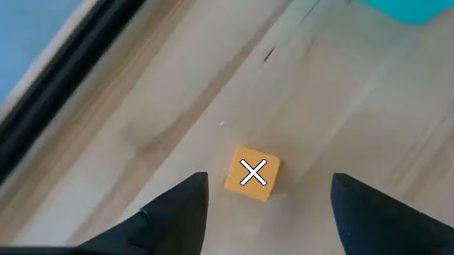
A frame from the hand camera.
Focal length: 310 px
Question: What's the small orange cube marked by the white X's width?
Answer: 31 millimetres

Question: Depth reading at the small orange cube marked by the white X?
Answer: 200 millimetres

